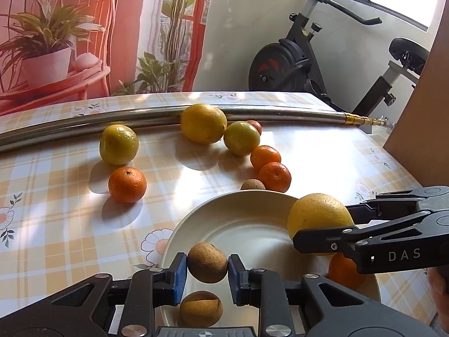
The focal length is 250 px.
Rejecting the object shown higher in the frame, which of the exercise bike at (308, 61) or the metal pole at (46, 130) would be chosen?
=> The metal pole
Explaining to a person looking back at the camera: is the small brown fruit at (207, 262) on their left or right relative to the exercise bike at (308, 61)?
=> Right
With one ping from a sonar on the camera, would it pick up the echo off the small brown fruit at (207, 262) before the one off the exercise bike at (308, 61)?
=> Yes
Starting at the yellow citrus at (203, 123) in the picture, which horizontal direction leads toward the metal pole at (46, 130), right or left?
=> Left
If the aim is to nudge the small brown fruit at (207, 262) so it ends up further from the metal pole at (46, 130), should the gripper contact the small brown fruit at (207, 262) on its right or left side from the camera's perspective?
=> Left
